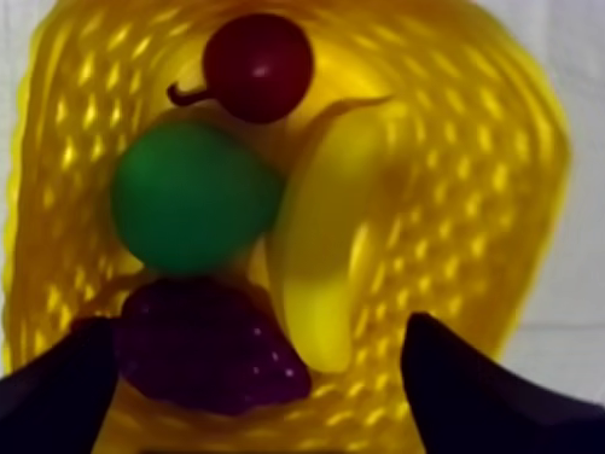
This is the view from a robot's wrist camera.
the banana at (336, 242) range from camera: 8.4 inches
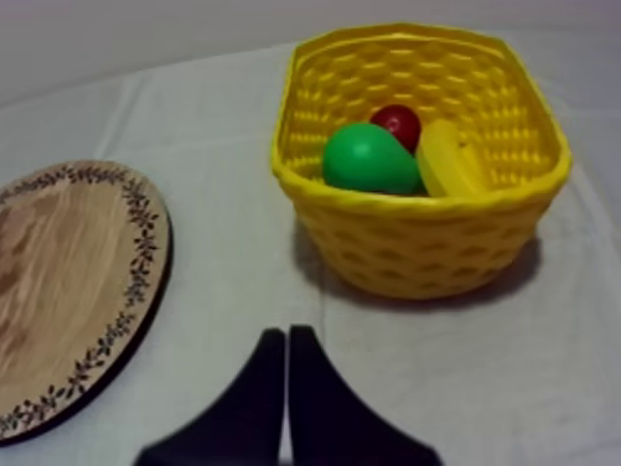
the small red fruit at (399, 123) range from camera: 15.2 inches
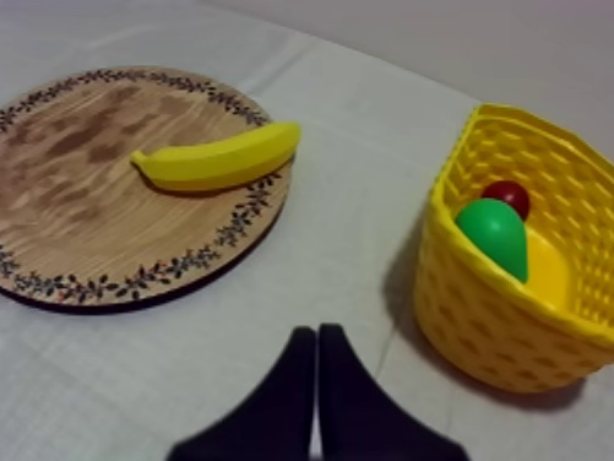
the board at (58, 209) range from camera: 13.0 inches
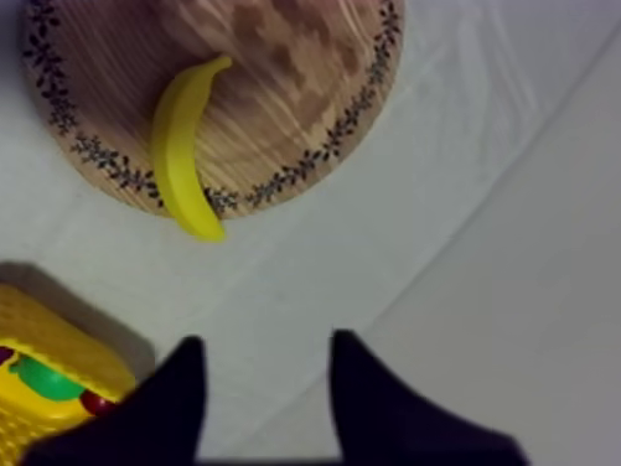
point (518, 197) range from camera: 21.3 inches
